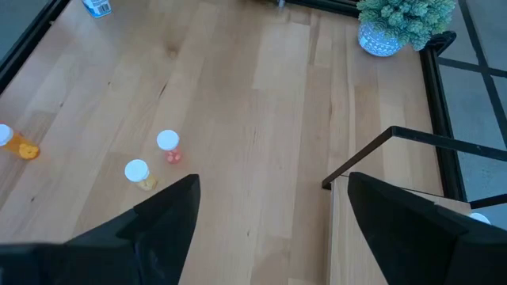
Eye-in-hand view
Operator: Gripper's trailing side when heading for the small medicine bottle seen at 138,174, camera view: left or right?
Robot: right
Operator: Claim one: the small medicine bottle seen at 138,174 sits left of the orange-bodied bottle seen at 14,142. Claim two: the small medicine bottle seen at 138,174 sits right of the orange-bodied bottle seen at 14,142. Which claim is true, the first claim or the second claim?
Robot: the second claim
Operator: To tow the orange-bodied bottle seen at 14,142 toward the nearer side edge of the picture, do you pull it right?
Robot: no
